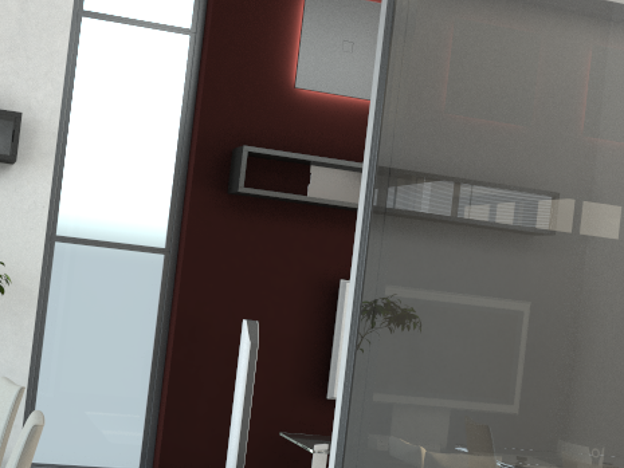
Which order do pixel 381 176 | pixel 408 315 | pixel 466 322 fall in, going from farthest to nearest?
pixel 381 176, pixel 408 315, pixel 466 322

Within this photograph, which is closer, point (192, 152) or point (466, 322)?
point (466, 322)

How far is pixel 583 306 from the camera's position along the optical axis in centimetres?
237

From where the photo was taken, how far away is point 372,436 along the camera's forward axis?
11.1ft

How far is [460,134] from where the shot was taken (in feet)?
10.0

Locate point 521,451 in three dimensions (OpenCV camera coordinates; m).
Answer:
(0.45, 0.47, 2.54)

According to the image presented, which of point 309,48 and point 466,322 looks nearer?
point 466,322

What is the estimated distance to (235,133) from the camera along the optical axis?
26.2 feet

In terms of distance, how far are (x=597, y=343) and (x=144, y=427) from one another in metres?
6.03

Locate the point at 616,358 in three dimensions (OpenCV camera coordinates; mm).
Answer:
(573, 235, 2234)

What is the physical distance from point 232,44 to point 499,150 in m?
5.35

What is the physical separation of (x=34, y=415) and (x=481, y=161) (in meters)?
1.55

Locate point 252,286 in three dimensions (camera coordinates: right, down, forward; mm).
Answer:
(-397, 353, 8005)

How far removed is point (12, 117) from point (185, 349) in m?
1.87

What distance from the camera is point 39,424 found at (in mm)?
3289

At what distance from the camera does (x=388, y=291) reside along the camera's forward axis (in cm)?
340

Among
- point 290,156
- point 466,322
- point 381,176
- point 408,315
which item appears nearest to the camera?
point 466,322

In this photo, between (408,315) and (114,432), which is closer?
(408,315)

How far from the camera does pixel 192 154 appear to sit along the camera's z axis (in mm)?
7974

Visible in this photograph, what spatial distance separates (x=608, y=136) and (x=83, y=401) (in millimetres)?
6040

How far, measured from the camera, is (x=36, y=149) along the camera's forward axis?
7591 millimetres

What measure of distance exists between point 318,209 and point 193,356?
131cm

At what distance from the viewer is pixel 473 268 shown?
288cm
